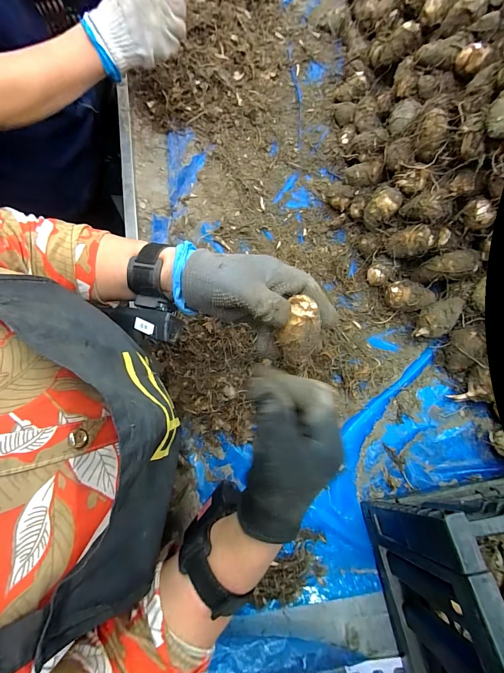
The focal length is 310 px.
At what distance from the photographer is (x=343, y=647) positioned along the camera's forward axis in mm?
368

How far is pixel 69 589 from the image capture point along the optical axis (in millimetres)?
174

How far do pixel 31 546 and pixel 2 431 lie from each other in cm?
6.6

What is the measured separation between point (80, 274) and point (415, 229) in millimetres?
426

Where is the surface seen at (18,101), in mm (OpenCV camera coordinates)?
(-290, -292, 392)

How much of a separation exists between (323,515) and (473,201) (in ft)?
1.474

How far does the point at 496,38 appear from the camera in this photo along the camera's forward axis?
409 millimetres

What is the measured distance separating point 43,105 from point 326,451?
0.538 metres

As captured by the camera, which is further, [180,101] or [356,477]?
[180,101]

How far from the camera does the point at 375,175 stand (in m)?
0.491

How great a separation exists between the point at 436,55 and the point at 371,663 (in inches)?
30.99

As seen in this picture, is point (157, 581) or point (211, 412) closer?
point (157, 581)

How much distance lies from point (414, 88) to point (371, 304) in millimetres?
324

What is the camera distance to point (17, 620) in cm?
15.7

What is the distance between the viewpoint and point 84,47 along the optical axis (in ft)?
1.330

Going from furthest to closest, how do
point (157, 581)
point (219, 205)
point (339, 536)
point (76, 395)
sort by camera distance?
point (219, 205), point (339, 536), point (157, 581), point (76, 395)

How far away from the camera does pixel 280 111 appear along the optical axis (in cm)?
60.0

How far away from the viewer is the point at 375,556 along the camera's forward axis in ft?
1.263

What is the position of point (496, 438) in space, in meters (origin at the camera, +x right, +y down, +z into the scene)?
(0.323, 0.134, 0.416)

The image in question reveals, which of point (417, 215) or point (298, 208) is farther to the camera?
point (298, 208)

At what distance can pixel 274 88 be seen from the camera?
0.614 meters

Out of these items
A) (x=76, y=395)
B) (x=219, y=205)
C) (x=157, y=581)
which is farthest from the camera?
(x=219, y=205)

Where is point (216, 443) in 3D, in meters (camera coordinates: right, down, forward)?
(-0.048, 0.146, 0.430)
